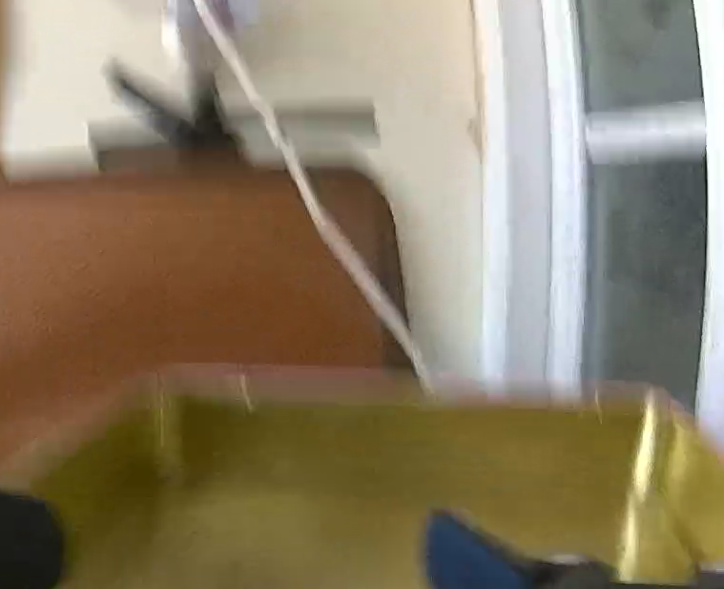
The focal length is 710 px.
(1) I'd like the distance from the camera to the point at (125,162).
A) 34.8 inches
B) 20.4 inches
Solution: B
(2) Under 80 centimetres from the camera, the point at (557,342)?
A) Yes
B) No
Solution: A
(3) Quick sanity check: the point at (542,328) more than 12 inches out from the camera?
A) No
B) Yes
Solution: B
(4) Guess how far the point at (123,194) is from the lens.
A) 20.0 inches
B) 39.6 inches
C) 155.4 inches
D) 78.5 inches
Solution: A
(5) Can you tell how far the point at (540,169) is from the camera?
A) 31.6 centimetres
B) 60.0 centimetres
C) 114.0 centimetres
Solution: B
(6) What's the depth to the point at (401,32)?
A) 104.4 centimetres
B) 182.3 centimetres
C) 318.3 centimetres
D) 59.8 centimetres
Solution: D
